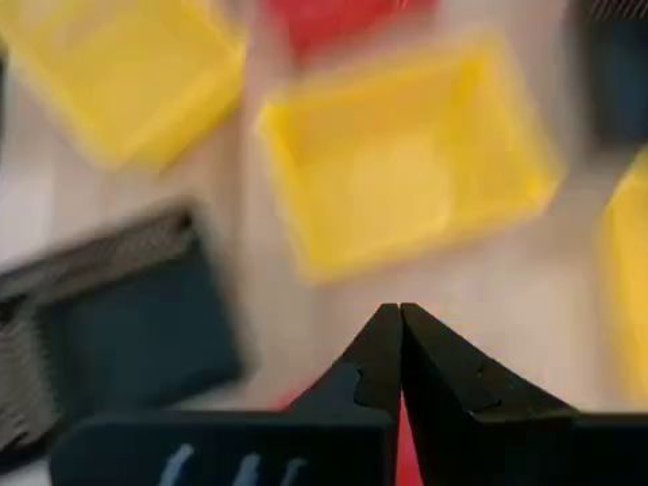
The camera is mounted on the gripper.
**Question:** Compute the depth of the spot at (443, 165) in camera coordinates.
**Answer:** approximately 0.300 meters

**Question:** In this picture, how far from the camera is the spot at (629, 127)?
**Answer:** approximately 0.291 meters

**Question:** Depth of the spot at (299, 100) from the viewer?
**Answer:** approximately 0.271 meters

**Question:** Compare the depth of the spot at (147, 204) and the spot at (492, 219). Which is farther?
**Answer:** the spot at (147, 204)

